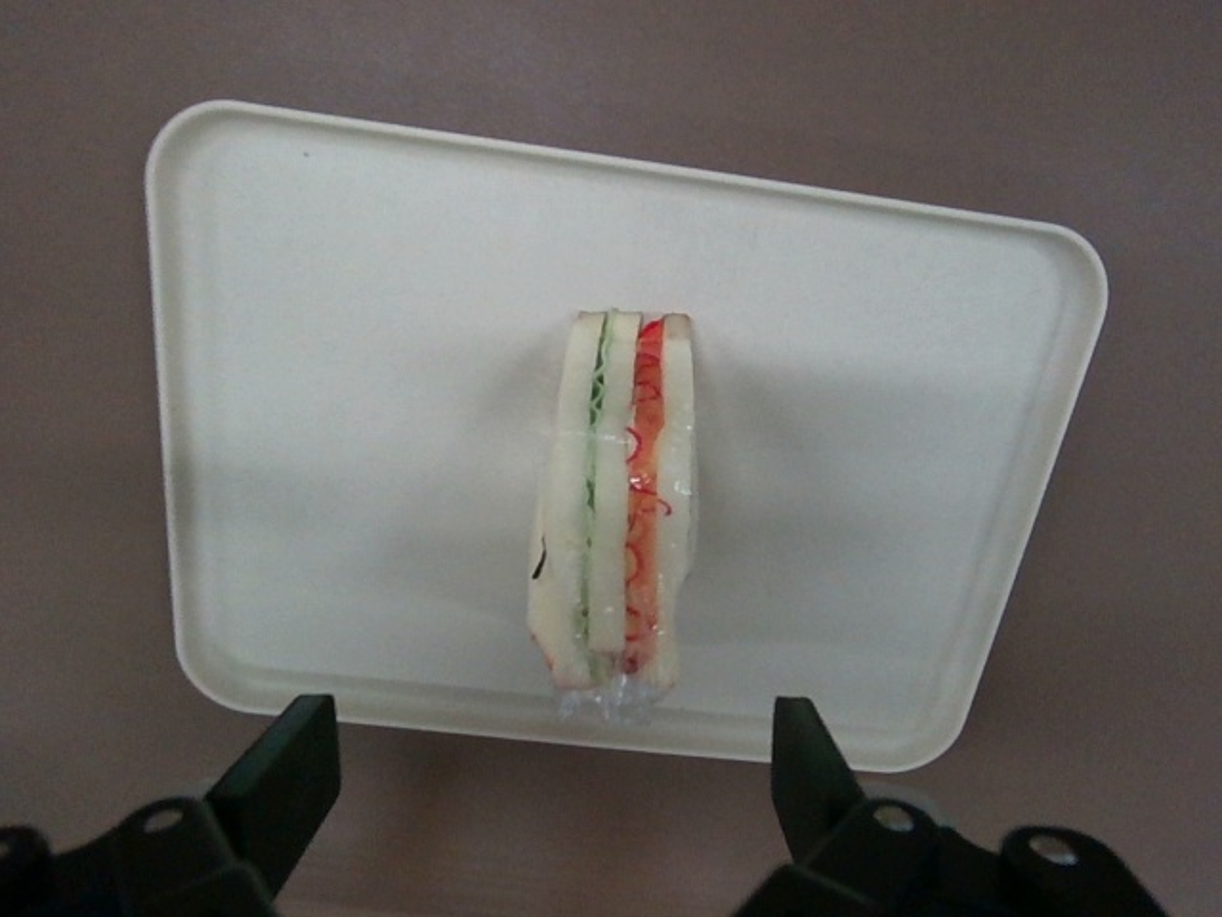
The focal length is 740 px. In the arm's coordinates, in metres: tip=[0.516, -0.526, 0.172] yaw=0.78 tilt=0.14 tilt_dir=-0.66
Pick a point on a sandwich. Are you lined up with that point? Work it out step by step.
Sandwich: pixel (615, 520)
Spot straight below the gripper: (572, 549)
Offset right in the picture: about 0.013 m
Offset up in the picture: about 0.009 m
Picture right, in the arm's axes = (cos(yaw), sin(yaw)) = (cos(0.78), sin(0.78)) = (0.711, 0.703)
Picture up, in the arm's axes = (-sin(yaw), cos(yaw)) = (-0.703, 0.711)
Move = offset right * picture right + offset up * picture up = 0.013 * (0.711, 0.703) + 0.009 * (-0.703, 0.711) = (0.003, 0.016) m
Goal = tip + move = (0.516, -0.526) + (0.003, 0.016) = (0.519, -0.510) m
Length of the move = sqrt(0.003^2 + 0.016^2) = 0.016 m
Lined up (within 0.02 m)? 0.016 < 0.02, so yes
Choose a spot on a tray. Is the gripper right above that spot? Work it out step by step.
Tray: pixel (344, 383)
Spot straight below the gripper: (572, 549)
Offset right in the picture: about -0.098 m
Offset up in the picture: about 0.040 m
Picture right, in the arm's axes = (cos(yaw), sin(yaw)) = (cos(0.78), sin(0.78)) = (0.711, 0.703)
Picture up, in the arm's axes = (-sin(yaw), cos(yaw)) = (-0.703, 0.711)
Move = offset right * picture right + offset up * picture up = -0.098 * (0.711, 0.703) + 0.040 * (-0.703, 0.711) = (-0.098, -0.040) m
Goal = tip + move = (0.516, -0.526) + (-0.098, -0.040) = (0.418, -0.566) m
Length of the move = sqrt((-0.098)^2 + (-0.040)^2) = 0.106 m
Lined up (within 0.02 m)? 0.106 >= 0.02, so no
